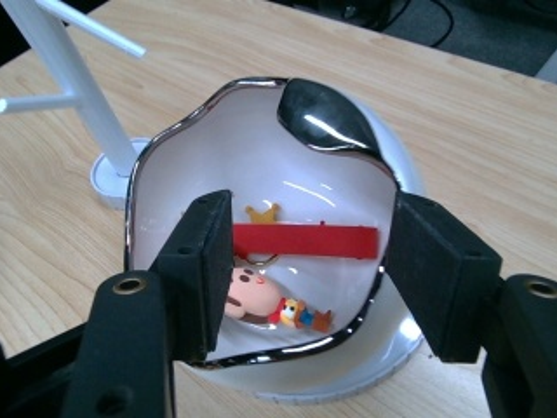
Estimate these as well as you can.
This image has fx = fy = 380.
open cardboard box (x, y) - not in view
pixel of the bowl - 174,175
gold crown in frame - 1
